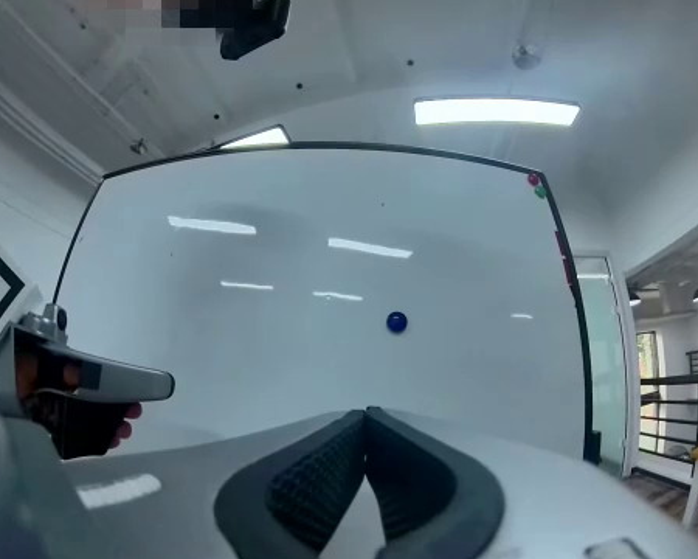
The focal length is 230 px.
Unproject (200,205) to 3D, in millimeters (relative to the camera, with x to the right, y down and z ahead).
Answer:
(-288, -145, 410)

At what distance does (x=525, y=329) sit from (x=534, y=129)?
260.7 cm

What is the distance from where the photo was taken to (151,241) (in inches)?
15.25

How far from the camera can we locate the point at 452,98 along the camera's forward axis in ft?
4.019

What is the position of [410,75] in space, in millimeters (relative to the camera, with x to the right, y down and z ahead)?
(527, -1845, 1708)

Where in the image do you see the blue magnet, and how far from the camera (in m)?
(396, 323), 0.323 m

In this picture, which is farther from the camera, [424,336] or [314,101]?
[314,101]

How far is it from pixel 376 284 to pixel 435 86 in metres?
2.378

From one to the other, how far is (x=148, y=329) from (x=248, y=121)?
2792 mm

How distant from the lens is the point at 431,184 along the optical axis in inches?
16.35

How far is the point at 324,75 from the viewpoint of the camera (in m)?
1.820

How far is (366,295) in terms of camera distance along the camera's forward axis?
34.1 centimetres

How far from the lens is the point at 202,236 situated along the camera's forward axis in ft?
1.262

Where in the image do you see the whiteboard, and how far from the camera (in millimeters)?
(239, 333), 324 millimeters

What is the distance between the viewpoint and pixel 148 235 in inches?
15.48

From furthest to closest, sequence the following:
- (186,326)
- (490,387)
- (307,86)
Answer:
(307,86) > (186,326) > (490,387)

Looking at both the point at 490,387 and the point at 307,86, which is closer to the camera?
the point at 490,387

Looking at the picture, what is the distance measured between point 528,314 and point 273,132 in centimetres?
189.7

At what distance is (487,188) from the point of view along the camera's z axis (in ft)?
1.358
